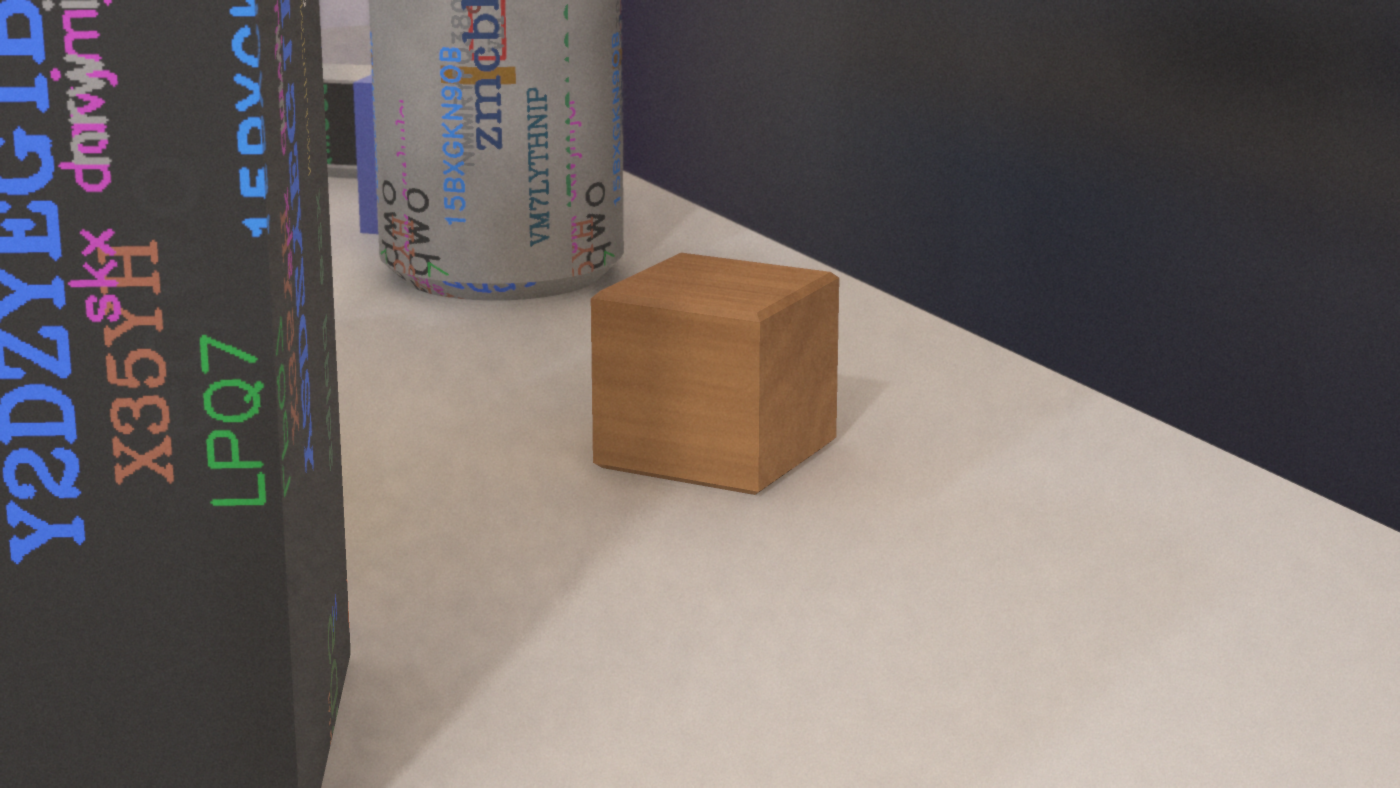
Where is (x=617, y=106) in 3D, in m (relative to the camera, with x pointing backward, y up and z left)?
(-0.599, 0.072, 0.021)

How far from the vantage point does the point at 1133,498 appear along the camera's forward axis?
46.1 cm

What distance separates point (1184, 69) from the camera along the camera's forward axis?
67.5 centimetres

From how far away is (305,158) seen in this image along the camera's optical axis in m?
0.34

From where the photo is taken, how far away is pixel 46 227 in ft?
0.96

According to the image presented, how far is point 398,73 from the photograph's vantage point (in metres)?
0.58

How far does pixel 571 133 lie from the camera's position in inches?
23.01

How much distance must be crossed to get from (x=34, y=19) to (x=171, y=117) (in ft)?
0.06

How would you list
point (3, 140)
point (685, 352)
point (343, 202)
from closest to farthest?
point (3, 140)
point (685, 352)
point (343, 202)

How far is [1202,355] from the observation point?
0.69 metres

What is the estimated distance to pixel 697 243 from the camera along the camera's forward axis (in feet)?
2.14

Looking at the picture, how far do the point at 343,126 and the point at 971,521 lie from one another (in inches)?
13.03

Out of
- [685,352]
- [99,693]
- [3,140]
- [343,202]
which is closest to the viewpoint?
[3,140]

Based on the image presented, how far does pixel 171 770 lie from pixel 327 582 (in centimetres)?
4.8

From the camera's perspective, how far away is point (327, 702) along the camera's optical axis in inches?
13.92

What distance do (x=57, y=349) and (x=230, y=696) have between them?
0.168 feet

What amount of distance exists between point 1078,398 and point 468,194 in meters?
0.16

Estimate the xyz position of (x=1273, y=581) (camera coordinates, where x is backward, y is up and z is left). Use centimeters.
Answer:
(-42.1, -3.3, -10.1)

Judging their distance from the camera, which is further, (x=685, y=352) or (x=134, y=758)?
(x=685, y=352)

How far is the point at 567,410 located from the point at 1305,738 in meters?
0.20

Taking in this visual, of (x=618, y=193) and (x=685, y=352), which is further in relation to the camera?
(x=618, y=193)

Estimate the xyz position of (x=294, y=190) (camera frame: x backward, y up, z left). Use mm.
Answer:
(-322, 27, 55)
